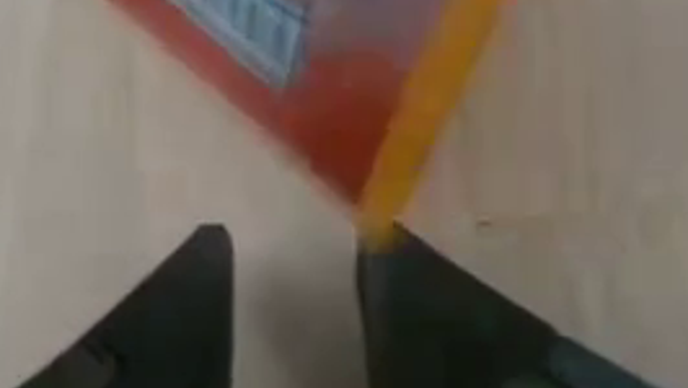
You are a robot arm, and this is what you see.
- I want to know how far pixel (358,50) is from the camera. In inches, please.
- 3.5 inches
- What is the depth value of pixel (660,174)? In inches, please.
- 4.1 inches
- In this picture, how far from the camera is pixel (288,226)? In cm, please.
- 12.2 centimeters
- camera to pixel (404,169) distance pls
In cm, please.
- 9.4 centimeters
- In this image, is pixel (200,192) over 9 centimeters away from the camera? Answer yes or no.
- Yes
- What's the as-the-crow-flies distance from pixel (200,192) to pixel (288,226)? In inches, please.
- 0.7 inches
